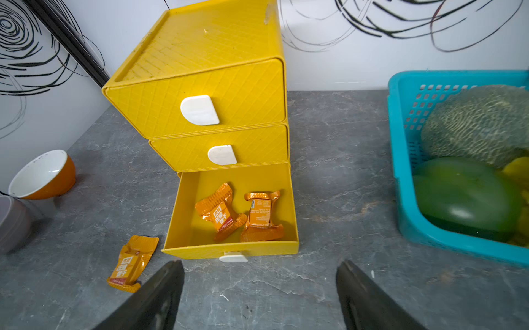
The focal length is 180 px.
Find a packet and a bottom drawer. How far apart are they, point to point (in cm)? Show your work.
Packet: at (136, 251), depth ~ 31.8 cm
Bottom drawer: at (188, 237), depth ~ 31.1 cm
Gap in the image plane ~ 9.5 cm
Depth gap = 31.8 - 31.1 = 0.7 cm
Straight-line distance = sqrt(gap in the image plane**2 + depth gap**2) = sqrt(9.5**2 + 0.7**2) = 9.5 cm
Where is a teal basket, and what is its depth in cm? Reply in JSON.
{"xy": [417, 88], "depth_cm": 30.2}
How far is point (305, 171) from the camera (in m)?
0.355
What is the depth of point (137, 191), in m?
0.398
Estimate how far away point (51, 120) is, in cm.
54.6
